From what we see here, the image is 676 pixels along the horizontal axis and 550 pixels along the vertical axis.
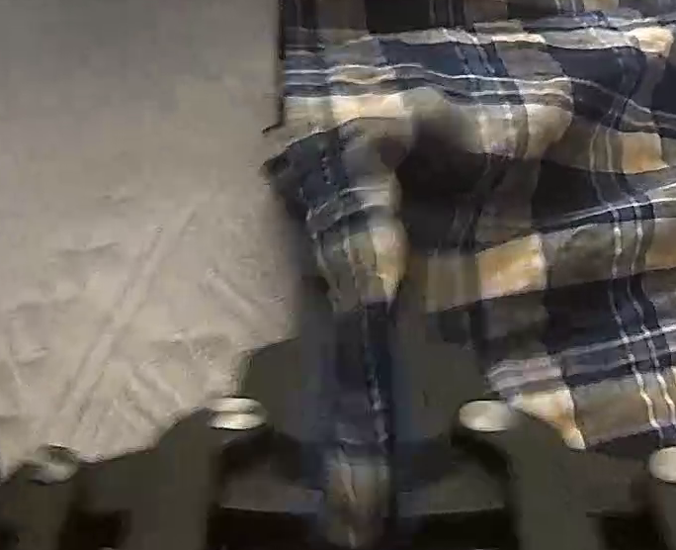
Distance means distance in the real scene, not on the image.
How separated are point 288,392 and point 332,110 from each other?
75 millimetres

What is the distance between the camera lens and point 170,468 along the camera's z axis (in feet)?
0.248

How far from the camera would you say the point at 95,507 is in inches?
2.90

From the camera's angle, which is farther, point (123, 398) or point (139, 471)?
point (123, 398)

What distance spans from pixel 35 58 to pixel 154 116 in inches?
1.87

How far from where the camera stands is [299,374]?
99 mm

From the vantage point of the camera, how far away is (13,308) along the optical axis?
0.132m

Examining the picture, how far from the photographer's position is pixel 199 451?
79 mm

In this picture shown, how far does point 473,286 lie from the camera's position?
139mm

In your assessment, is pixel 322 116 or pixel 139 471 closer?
pixel 139 471

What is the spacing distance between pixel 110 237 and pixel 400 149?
73mm

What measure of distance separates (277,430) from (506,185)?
0.288 feet

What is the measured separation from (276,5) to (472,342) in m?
0.121

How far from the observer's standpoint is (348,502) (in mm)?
107

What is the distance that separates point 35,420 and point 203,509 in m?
0.075

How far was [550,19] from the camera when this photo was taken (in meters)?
0.172

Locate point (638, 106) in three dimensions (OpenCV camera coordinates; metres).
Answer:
(0.089, -0.047, 0.160)

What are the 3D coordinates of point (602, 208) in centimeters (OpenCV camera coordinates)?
(6.9, -1.5, 14.8)

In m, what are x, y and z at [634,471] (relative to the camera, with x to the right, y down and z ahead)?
(0.040, 0.029, 0.075)

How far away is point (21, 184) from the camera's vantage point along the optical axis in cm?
14.5

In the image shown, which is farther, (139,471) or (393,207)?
(393,207)
